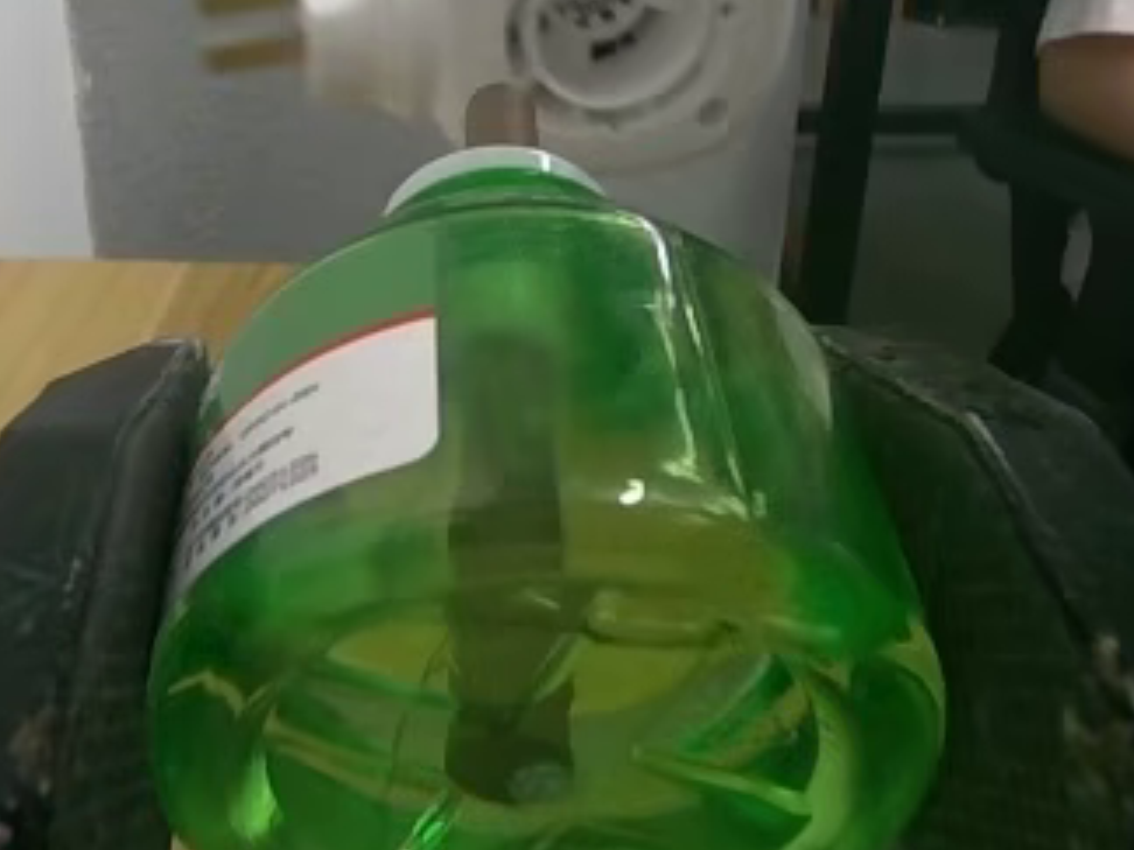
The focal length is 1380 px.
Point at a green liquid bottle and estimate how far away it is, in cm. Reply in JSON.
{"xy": [467, 578], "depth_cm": 6.6}
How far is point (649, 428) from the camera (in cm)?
7.0
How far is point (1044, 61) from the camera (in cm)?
84.8
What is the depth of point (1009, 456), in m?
0.071
